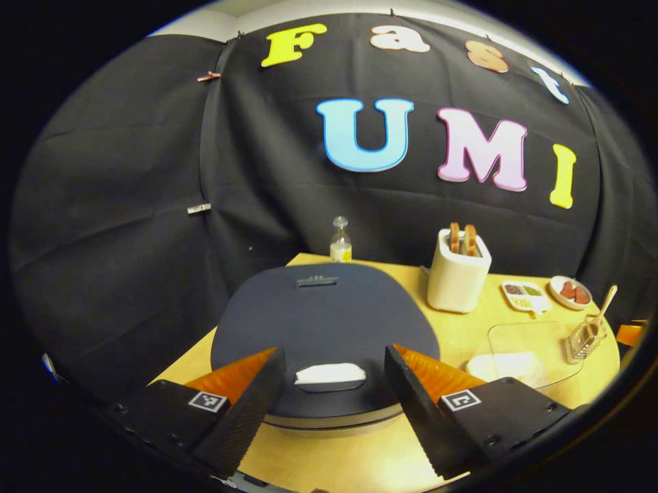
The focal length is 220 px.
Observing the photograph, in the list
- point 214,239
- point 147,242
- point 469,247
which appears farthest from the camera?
point 214,239

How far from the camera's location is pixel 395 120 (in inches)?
24.58

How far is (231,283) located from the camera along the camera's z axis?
92.3 centimetres

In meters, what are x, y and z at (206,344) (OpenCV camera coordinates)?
(-0.267, 0.239, 0.375)

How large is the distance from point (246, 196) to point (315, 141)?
362 mm

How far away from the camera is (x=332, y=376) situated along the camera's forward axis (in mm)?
139

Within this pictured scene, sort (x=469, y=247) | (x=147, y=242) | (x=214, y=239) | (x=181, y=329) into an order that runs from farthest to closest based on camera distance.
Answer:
(x=214, y=239) > (x=181, y=329) > (x=147, y=242) > (x=469, y=247)

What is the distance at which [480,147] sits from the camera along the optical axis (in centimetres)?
56.7

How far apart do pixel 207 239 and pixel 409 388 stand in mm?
953

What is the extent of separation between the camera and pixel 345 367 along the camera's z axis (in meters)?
0.147

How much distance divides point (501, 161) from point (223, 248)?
3.910ft

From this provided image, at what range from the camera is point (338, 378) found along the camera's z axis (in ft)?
0.453

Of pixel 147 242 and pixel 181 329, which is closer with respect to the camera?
pixel 147 242

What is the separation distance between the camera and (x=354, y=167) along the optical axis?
2.358ft

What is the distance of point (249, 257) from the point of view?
917mm

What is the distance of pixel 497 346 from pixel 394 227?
57.0 cm

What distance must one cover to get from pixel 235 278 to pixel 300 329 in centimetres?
83.8

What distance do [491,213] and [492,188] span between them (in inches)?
4.11

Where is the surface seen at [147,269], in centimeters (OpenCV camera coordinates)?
(-64.4, 8.7, 57.1)

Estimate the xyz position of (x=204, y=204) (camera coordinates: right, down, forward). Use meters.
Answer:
(-0.526, -0.204, 0.805)

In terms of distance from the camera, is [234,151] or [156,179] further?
[234,151]

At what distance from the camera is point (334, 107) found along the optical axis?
64.6 cm

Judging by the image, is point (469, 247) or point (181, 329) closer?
point (469, 247)
